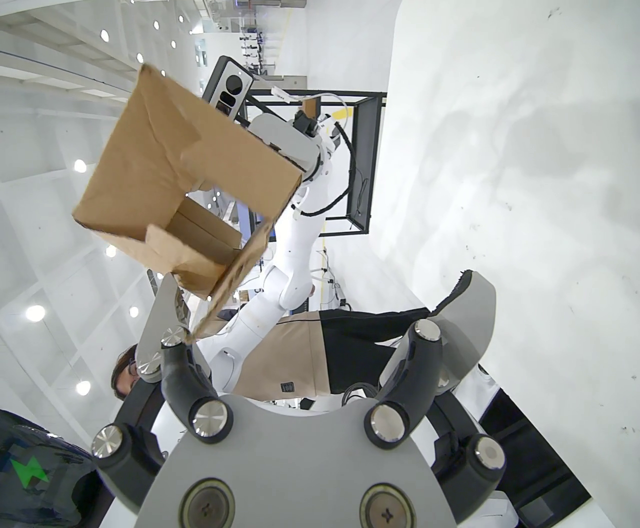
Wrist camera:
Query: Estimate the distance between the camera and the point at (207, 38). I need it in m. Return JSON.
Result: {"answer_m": 4.36}
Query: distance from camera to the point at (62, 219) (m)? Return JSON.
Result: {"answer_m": 3.14}
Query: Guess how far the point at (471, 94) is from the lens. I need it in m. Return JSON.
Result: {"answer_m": 0.34}
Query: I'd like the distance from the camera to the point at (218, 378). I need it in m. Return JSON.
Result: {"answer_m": 0.53}
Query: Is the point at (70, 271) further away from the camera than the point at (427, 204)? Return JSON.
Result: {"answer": true}
